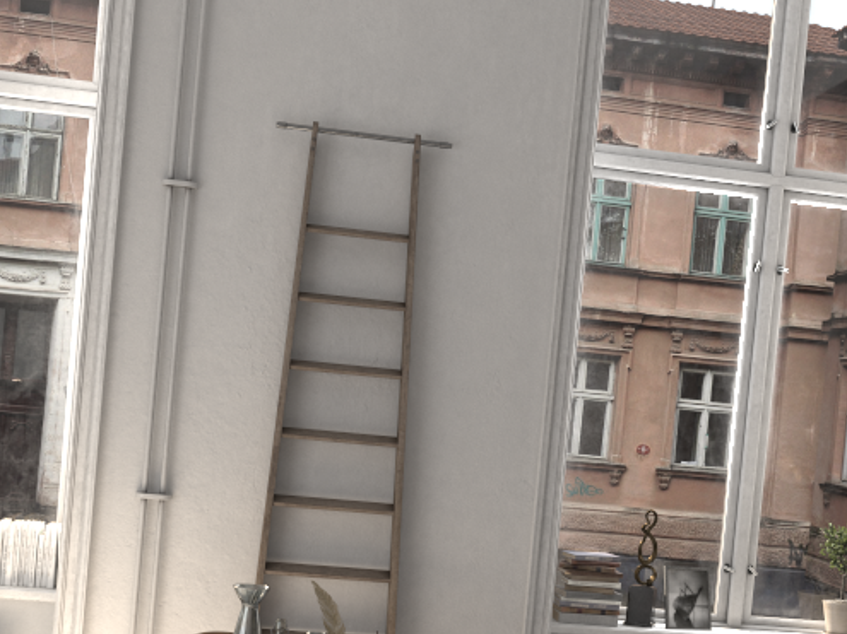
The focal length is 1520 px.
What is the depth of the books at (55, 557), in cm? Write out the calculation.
Opposite edges: (57, 521), (50, 587)
Actual span ≈ 25.9 cm
Span in pixels = √((57 - 50)² + (587 - 521)²) = 66 px
Distance = focal length × actual span / span in pixels = 1520 × 25.9 / 66 = 596.5 cm
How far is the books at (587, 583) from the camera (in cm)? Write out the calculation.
Opposite edges: (562, 582), (621, 584)
Actual span ≈ 24.8 cm
Span in pixels = √((621 - 562)² + (584 - 582)²) = 59 px
Distance = focal length × actual span / span in pixels = 1520 × 24.8 / 59 = 638.9 cm
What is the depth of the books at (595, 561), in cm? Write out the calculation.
Opposite edges: (563, 559), (620, 560)
Actual span ≈ 23.4 cm
Span in pixels = √((620 - 563)² + (560 - 559)²) = 57 px
Distance = focal length × actual span / span in pixels = 1520 × 23.4 / 57 = 624.0 cm
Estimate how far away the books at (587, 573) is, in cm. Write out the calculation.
Opposite edges: (563, 576), (624, 575)
Actual span ≈ 25.2 cm
Span in pixels = √((624 - 563)² + (576 - 575)²) = 61 px
Distance = focal length × actual span / span in pixels = 1520 × 25.2 / 61 = 627.9 cm
